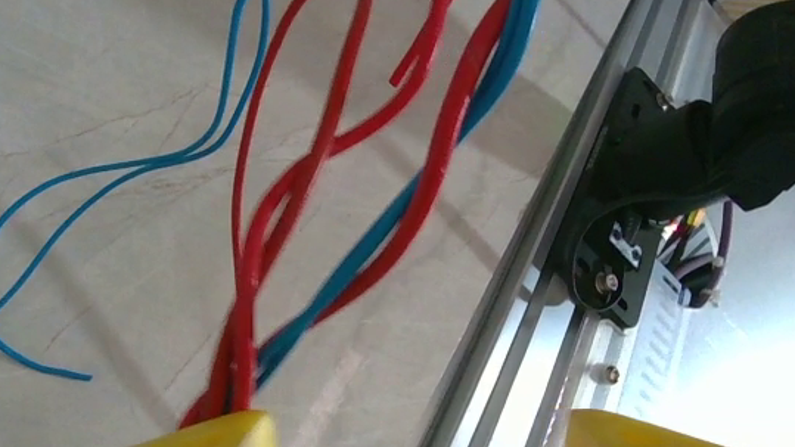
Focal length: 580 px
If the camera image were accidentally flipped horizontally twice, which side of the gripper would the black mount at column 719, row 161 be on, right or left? right
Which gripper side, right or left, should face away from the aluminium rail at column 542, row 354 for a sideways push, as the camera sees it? left
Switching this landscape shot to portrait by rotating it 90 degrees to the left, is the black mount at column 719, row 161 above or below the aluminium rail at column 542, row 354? above
